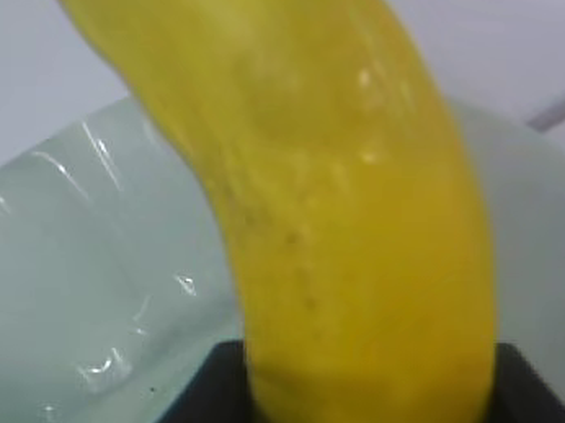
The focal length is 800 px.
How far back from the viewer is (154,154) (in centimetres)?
23.3

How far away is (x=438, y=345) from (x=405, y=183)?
0.020 m

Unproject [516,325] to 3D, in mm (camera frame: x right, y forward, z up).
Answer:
(66, 224, -32)

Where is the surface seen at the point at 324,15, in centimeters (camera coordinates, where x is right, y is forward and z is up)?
(0.5, 9.2, 2.3)

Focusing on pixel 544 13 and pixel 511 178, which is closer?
pixel 511 178

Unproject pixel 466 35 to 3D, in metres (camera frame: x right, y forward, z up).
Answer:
(0.066, 0.283, 0.063)

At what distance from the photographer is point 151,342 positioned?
0.824ft

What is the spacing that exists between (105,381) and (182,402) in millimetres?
159

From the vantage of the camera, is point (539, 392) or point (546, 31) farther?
point (546, 31)

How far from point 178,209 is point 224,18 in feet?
0.483

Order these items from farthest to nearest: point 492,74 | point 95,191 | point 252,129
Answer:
point 492,74 > point 95,191 > point 252,129

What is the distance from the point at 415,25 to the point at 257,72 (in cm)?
21.6

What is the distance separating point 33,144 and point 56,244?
3.96 inches

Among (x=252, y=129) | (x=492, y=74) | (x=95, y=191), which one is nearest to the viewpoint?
(x=252, y=129)

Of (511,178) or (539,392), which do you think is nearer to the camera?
(539,392)

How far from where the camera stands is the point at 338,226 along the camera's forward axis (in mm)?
92

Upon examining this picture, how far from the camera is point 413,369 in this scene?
0.094 metres

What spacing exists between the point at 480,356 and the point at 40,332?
6.88 inches

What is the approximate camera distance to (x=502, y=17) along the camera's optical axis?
28.2 centimetres

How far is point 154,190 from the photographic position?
235 mm

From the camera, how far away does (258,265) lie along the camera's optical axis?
0.318 ft

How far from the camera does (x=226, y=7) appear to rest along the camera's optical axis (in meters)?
0.092

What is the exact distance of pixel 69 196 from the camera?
0.237 m
